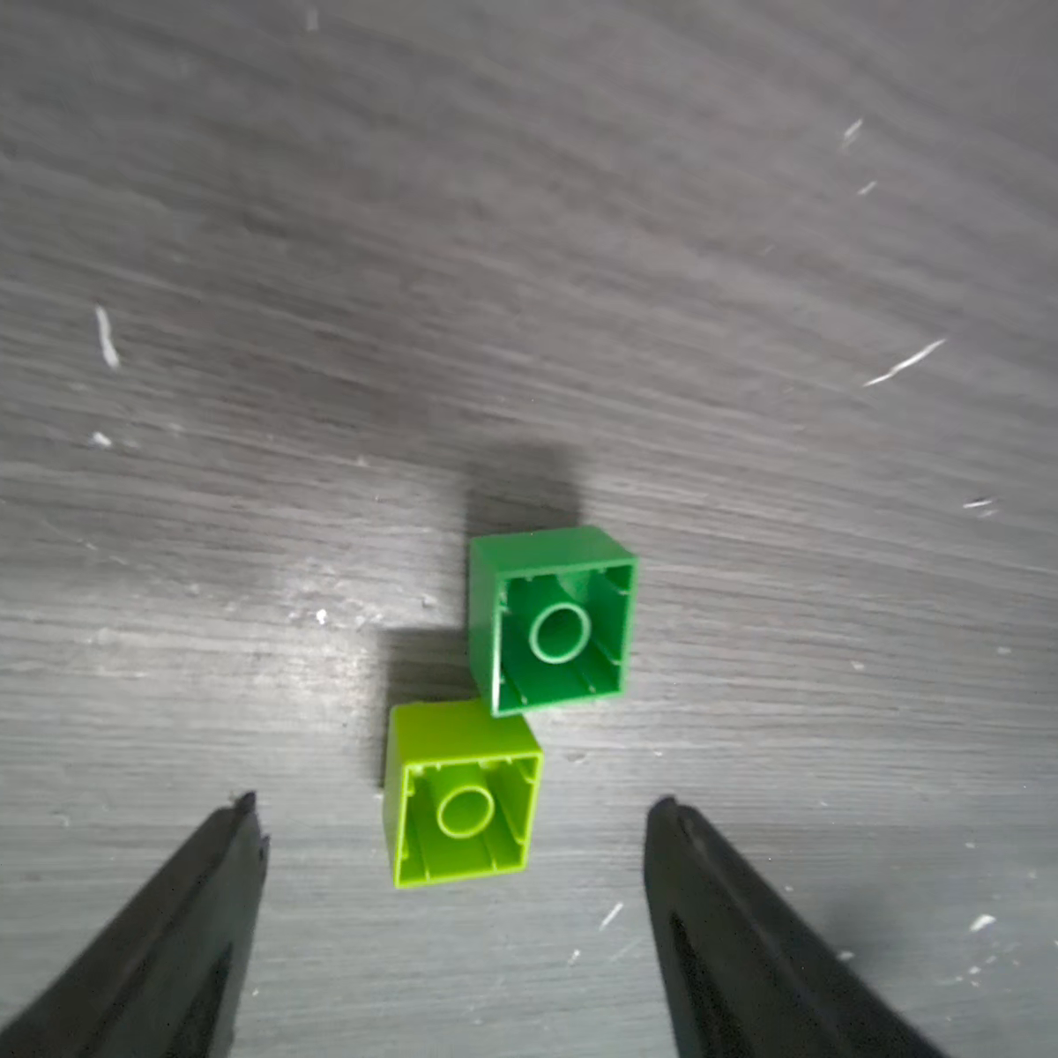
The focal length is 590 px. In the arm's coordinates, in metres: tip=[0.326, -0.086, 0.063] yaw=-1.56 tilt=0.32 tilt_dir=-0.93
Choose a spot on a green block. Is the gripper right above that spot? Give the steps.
Green block: pixel (465, 758)
Where the gripper would land: (388, 673)
Error right in the picture ≈ 0.012 m
Error up in the picture ≈ -0.007 m
Picture right, in the arm's axes = (cos(yaw), sin(yaw)) = (cos(-1.56), sin(-1.56)) = (0.011, -1.000)
Picture up, in the arm's axes = (-sin(yaw), cos(yaw)) = (1.000, 0.011)
Move = error right * picture right + error up * picture up = 0.012 * (0.011, -1.000) + (-0.007) * (1.000, 0.011) = (-0.007, -0.012) m
Goal = tip + move = (0.326, -0.086) + (-0.007, -0.012) = (0.319, -0.098) m
Length of the move = sqrt((-0.007)^2 + (-0.012)^2) = 0.014 m
Lined up (within 0.02 m)? 0.014 < 0.02, so yes
